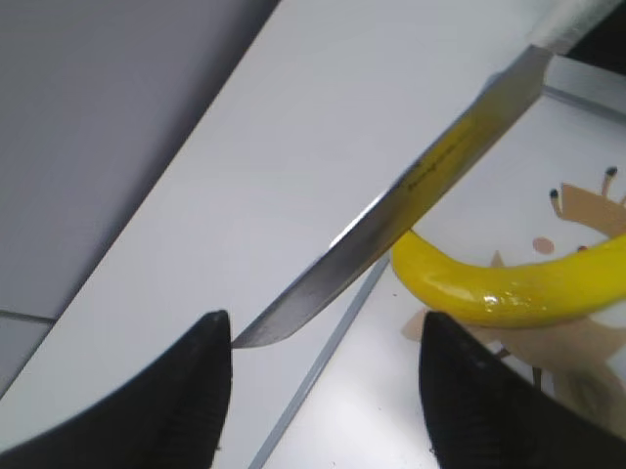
The along-axis distance from the fingertips to the glossy yellow plastic banana works out to 0.145 m.
To line up with the glossy yellow plastic banana, the gripper must shift right.
